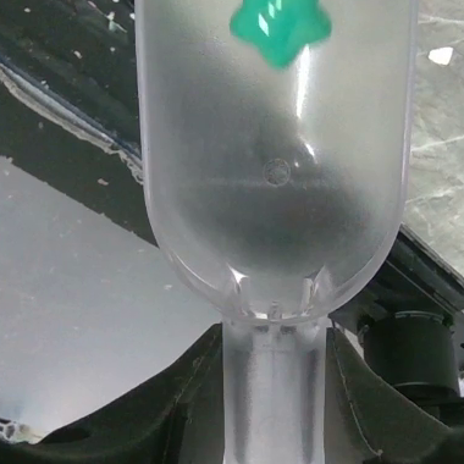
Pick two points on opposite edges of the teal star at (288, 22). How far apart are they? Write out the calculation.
Physical size ≈ 2.0 cm
Endpoints: (231, 22), (330, 22)
Size in the image = 330 − 231 = 99 px
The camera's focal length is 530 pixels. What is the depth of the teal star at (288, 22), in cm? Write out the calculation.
Depth = focal length × physical size ÷ size in the image = 530 × 2.0 ÷ 99 = 10.7 cm
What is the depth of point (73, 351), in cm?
44.6
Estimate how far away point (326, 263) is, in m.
0.119
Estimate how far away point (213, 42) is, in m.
0.109
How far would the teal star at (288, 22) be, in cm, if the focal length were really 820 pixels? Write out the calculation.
Depth = focal length × physical size ÷ size in the image = 820 × 2.0 ÷ 99 = 16.6 cm
